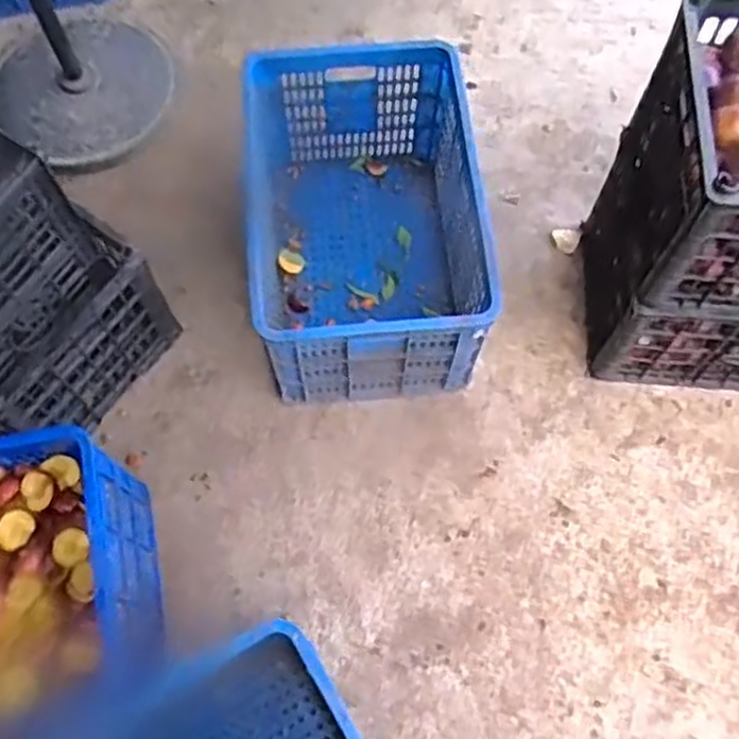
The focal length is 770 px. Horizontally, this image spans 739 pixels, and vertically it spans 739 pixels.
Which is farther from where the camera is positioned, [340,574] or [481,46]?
[481,46]

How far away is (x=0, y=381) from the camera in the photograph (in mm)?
1146

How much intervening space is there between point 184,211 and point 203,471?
0.576m

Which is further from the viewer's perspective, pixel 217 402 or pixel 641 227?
pixel 217 402

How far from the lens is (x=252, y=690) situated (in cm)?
118.2

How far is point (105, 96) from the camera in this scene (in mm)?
1717

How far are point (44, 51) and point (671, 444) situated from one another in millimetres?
1585

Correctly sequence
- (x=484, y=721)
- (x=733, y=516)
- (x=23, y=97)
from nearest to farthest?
(x=484, y=721)
(x=733, y=516)
(x=23, y=97)

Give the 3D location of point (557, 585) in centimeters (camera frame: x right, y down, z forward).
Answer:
(31.8, 36.4, 129.4)

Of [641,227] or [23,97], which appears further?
[23,97]

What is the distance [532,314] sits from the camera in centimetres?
150.3

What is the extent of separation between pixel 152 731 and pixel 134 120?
1.261 meters

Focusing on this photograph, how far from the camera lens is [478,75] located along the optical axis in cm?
175.8

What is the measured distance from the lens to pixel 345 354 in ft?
4.009

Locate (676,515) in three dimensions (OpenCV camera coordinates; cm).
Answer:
(53.9, 25.6, 134.5)

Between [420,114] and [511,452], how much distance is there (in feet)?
2.222

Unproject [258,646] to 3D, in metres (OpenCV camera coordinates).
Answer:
(-0.173, 0.430, 1.194)

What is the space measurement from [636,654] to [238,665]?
25.43 inches

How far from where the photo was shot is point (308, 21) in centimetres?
182.1

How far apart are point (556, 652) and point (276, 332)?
69.2 centimetres

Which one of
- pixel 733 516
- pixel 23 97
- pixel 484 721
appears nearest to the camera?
pixel 484 721

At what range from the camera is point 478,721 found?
121.3 centimetres

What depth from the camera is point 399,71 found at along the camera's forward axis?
4.684ft
